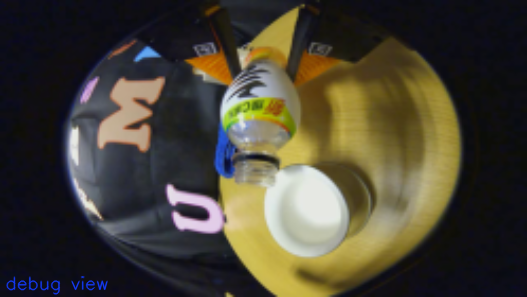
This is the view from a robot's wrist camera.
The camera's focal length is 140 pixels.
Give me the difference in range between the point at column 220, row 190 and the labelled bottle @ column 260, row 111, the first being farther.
Estimated 19.7 inches.
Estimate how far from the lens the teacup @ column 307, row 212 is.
Approximately 4.7 inches.
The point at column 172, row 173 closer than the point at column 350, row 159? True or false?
false
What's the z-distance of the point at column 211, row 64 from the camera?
Roughly 3.3 inches from the viewpoint.
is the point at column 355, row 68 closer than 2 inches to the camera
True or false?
false
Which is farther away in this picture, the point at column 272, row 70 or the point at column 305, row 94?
Looks like the point at column 305, row 94.
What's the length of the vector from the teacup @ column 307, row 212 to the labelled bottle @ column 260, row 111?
It's about 4.9 inches.
